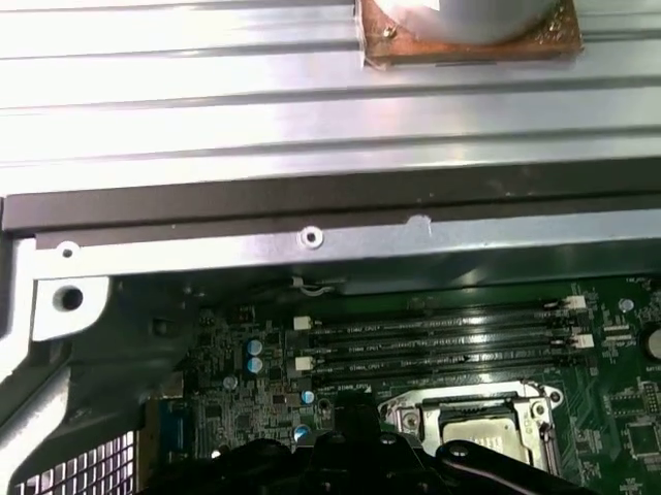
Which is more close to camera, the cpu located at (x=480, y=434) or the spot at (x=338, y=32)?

The cpu located at (x=480, y=434) is nearer the lens.

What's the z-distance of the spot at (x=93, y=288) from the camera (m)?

It's about 0.083 metres away.

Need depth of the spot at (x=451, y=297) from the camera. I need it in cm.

About 23.3 centimetres.

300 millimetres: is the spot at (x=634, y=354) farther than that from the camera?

No

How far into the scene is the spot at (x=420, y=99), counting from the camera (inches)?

Approximately 11.2 inches.

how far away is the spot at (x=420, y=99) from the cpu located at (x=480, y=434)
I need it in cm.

Just about 21.4 centimetres.

